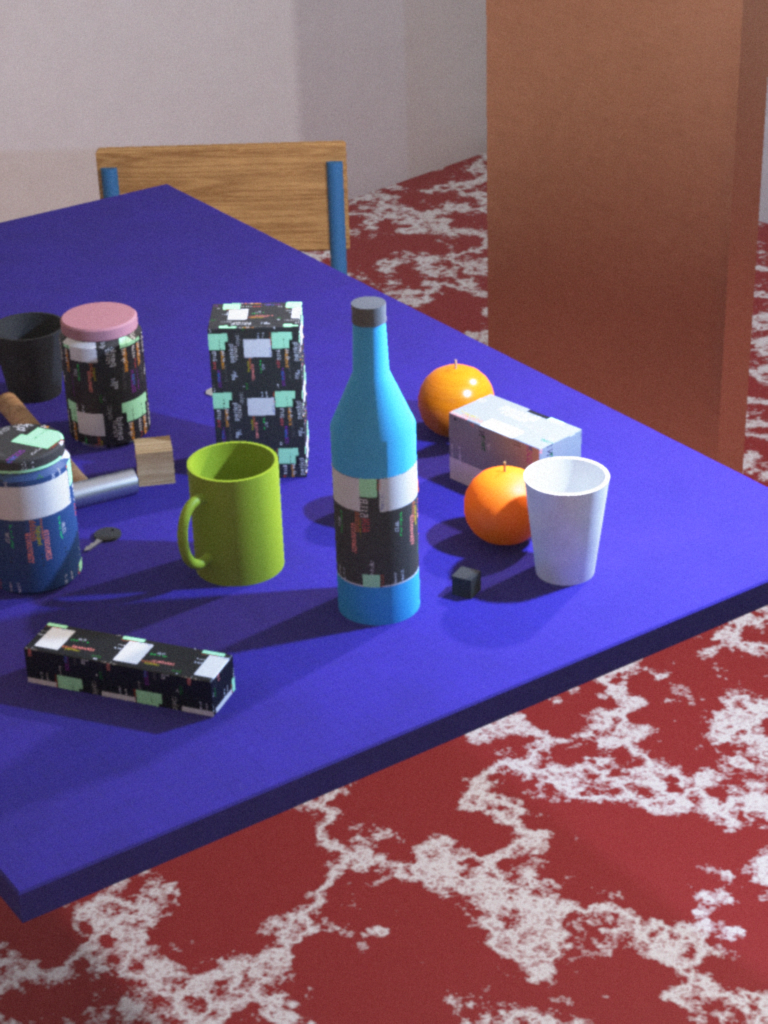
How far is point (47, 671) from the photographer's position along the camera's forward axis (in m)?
1.696

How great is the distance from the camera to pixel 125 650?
1.684 metres

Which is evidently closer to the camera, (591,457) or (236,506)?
(236,506)

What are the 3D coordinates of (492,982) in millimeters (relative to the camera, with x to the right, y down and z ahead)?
(149, 646, 2666)

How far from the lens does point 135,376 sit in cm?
210.2

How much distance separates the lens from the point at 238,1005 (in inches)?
103.97

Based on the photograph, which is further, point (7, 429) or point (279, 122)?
point (279, 122)

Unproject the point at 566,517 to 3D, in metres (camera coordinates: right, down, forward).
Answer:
(0.168, 0.005, 1.788)

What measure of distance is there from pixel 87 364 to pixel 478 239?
331.8cm

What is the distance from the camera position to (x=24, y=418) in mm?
2141

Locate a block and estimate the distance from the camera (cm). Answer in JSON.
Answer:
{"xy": [154, 461], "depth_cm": 203.0}

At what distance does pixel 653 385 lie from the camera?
141.07 inches

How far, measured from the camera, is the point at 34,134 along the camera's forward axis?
4763 millimetres

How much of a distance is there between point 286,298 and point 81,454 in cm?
48.9

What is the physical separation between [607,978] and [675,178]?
4.659ft

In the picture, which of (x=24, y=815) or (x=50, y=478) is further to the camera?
(x=50, y=478)

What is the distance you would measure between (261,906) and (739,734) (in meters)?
0.862

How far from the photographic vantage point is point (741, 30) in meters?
3.133
